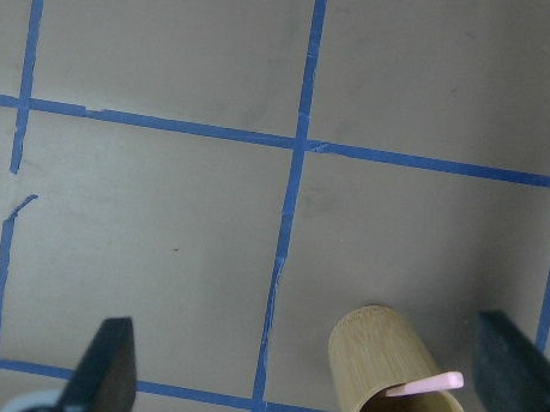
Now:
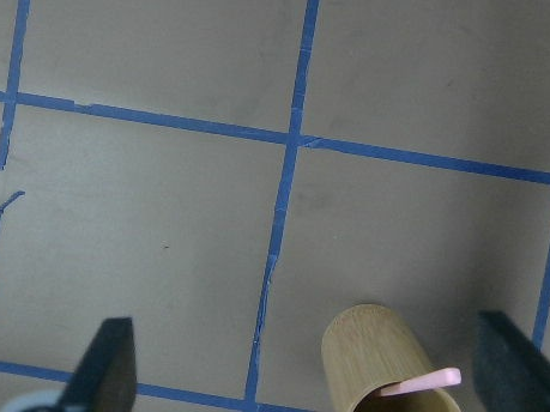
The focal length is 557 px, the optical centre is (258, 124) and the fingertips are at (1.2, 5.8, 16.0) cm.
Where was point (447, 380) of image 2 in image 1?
[451, 383]
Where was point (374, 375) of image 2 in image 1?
[379, 376]
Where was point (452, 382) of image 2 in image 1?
[455, 385]
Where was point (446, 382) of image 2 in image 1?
[449, 385]
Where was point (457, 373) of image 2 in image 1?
[459, 376]
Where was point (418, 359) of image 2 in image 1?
[423, 361]
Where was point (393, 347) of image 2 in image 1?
[398, 349]
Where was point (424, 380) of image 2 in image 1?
[428, 382]
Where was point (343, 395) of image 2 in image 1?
[349, 396]
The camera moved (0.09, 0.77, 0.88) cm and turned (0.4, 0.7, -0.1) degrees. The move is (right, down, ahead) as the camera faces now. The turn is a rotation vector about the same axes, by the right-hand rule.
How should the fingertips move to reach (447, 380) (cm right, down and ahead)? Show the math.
In image 1: (451, 383)
Lens distortion: small
Without the rotation = (451, 383) rotated by (-0.4, -0.7, 0.1) degrees = (444, 387)
Disparity in y = 387 - 380 = 7 px, too small to triangulate
Estimated depth ≈ 27.7 cm
Right of the camera = (x - centre x) × depth / focal length = (447 - 258) × 27.7 / 557 = 9.4 cm
Down from the camera = (y - centre y) × depth / focal length = (380 - 124) × 27.7 / 557 = 12.7 cm
From the fingertips = (right, down, depth) - fingertips = (9.4, 12.7, 27.7) - (1.2, 5.8, 16.0) = (8.2, 6.9, 11.7) cm
Is that point where the fingertips would close? no
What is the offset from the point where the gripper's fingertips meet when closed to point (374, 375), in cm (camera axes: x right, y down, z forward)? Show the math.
In image 1: (379, 376)
Lens distortion: small
Without the rotation = (379, 376) rotated by (-0.4, -0.7, 0.1) degrees = (372, 380)
Disparity in y = 380 - 375 = 5 px, too small to triangulate
Estimated depth ≈ 36.5 cm
Right of the camera = (x - centre x) × depth / focal length = (374 - 258) × 36.5 / 557 = 7.6 cm
Down from the camera = (y - centre y) × depth / focal length = (375 - 124) × 36.5 / 557 = 16.4 cm
From the fingertips = (right, down, depth) - fingertips = (7.6, 16.4, 36.5) - (1.2, 5.8, 16.0) = (6.4, 10.6, 20.5) cm
Is that point where the fingertips would close? no
